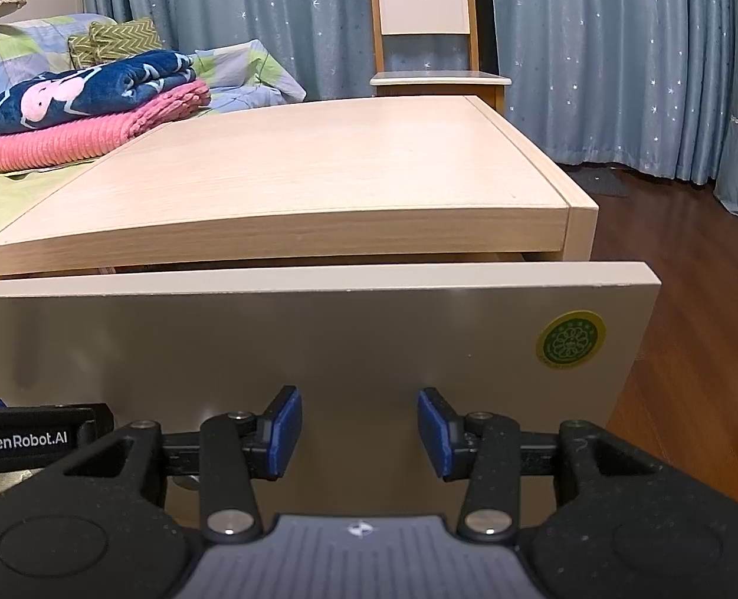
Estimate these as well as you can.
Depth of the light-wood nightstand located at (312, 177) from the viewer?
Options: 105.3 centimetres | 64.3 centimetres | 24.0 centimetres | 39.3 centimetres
24.0 centimetres
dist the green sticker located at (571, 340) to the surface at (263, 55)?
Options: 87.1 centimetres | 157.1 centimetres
157.1 centimetres
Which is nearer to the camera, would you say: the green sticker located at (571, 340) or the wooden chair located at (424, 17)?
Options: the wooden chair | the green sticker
the green sticker
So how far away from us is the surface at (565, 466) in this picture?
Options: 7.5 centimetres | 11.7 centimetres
7.5 centimetres
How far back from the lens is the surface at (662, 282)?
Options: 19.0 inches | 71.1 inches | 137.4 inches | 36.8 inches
36.8 inches
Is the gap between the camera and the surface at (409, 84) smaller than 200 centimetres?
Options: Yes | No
Yes
